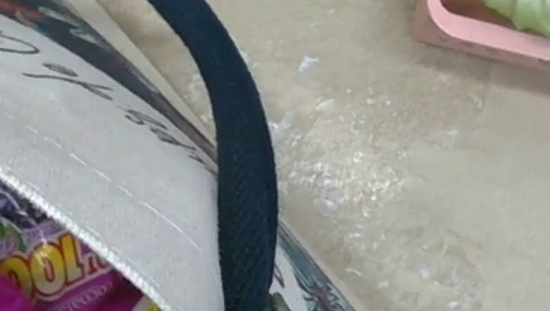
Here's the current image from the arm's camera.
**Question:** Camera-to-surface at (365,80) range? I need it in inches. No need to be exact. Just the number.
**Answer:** 16

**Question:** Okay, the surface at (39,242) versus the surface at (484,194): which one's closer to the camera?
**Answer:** surface at (39,242)

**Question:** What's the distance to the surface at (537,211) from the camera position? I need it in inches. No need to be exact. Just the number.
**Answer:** 16

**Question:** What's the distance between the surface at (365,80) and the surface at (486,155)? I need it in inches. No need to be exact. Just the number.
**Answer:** 3

